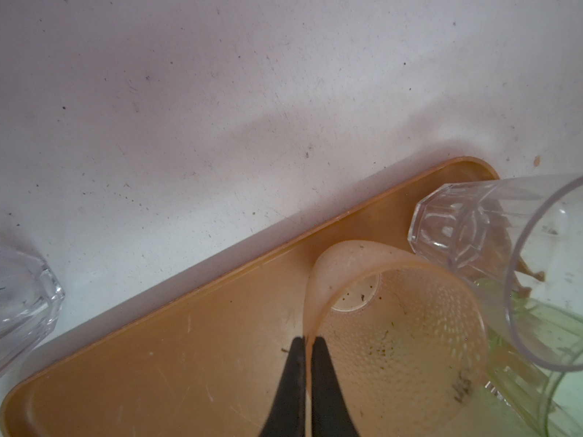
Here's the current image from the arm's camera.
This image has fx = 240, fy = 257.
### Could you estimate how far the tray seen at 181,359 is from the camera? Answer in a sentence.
The tray seen at 181,359 sits about 7.4 inches away.

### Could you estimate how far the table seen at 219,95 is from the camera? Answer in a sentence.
The table seen at 219,95 sits about 6.2 inches away.

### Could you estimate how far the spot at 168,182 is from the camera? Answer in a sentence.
The spot at 168,182 sits about 6.5 inches away.

